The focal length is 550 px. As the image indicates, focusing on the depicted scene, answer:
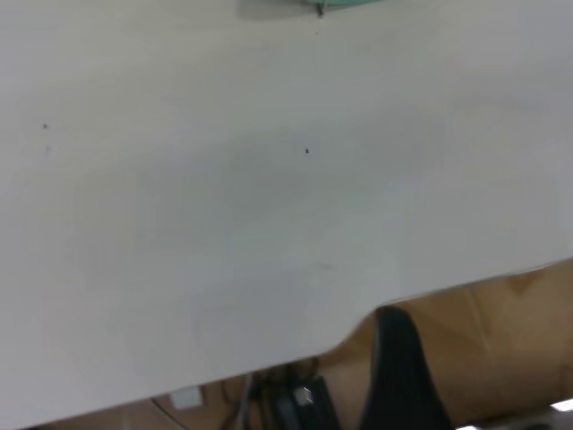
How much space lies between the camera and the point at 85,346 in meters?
0.406

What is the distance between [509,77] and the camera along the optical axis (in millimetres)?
461

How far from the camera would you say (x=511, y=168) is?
0.440 metres

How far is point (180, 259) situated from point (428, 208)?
0.648 ft

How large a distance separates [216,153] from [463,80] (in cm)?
21.4

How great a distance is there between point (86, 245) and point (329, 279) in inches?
7.43

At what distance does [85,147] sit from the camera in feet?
1.464

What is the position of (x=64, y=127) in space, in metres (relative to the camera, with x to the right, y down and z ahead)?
(-0.185, -0.077, 0.451)

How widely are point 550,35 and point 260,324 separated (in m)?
0.344

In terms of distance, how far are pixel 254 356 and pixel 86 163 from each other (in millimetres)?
204

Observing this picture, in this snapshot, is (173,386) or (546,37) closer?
(173,386)

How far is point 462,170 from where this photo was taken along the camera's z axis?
0.440 meters

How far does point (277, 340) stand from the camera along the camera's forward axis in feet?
1.332

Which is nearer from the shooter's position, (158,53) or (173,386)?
(173,386)

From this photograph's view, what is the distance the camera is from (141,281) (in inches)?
16.46

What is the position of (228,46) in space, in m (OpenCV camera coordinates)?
(-0.054, -0.150, 0.469)

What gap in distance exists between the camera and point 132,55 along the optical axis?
0.467 meters

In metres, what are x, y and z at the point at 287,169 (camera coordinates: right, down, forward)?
(-0.004, -0.042, 0.441)

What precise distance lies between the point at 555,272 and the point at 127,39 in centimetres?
39.4

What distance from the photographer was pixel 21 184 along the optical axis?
43.8 centimetres
